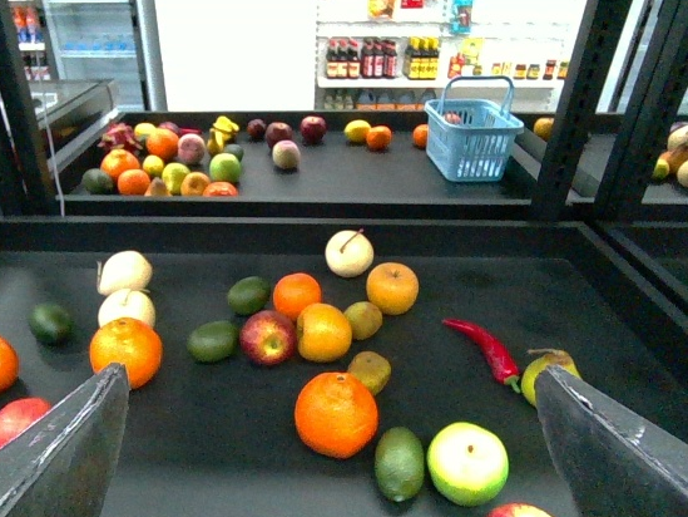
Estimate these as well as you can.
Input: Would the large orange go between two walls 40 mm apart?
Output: no
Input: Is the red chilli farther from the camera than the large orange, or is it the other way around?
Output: red chilli
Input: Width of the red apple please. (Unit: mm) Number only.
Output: 82
